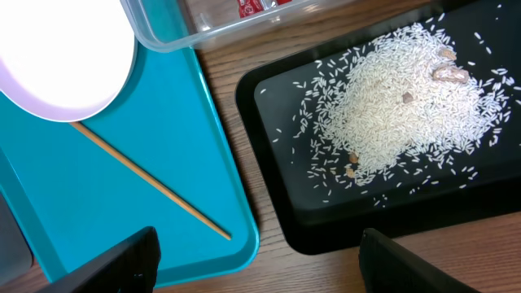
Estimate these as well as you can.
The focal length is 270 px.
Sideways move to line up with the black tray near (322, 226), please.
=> right: 2.8 inches
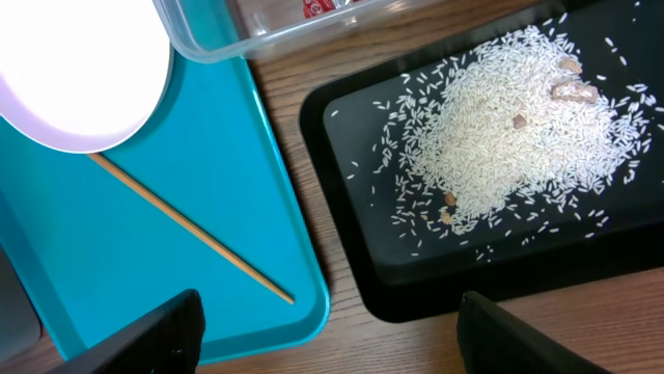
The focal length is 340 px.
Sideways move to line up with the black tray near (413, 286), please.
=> right: 2.8 inches
